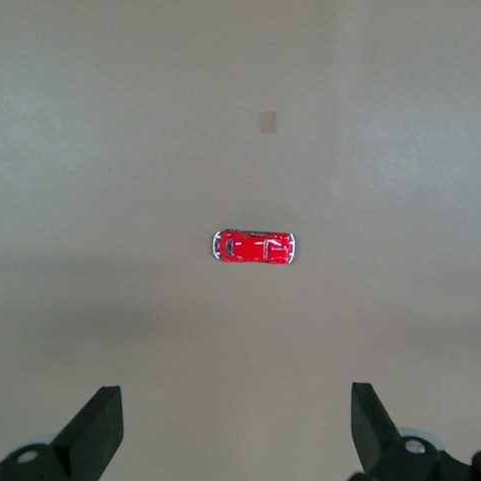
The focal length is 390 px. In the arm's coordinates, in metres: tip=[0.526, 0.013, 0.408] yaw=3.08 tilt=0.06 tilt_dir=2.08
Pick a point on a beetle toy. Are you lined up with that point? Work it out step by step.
Beetle toy: at (253, 246)
Spot straight below the gripper: (247, 251)
Gap right in the image ~ 0.008 m
Gap up in the image ~ 0.007 m
Image right, in the arm's axes = (cos(yaw), sin(yaw)) = (cos(3.08), sin(3.08)) = (-0.998, 0.062)
Image up, in the arm's axes = (-sin(yaw), cos(yaw)) = (-0.062, -0.998)
Move = gap right * image right + gap up * image up = 0.008 * (-0.998, 0.062) + 0.007 * (-0.062, -0.998) = (-0.008, -0.006) m
New position = tip + move = (0.526, 0.013) + (-0.008, -0.006) = (0.518, 0.007) m
Distance to move = sqrt((-0.008)**2 + (-0.006)**2) = 0.010 m
Lined up (within 0.02 m)? 0.010 < 0.02, so yes
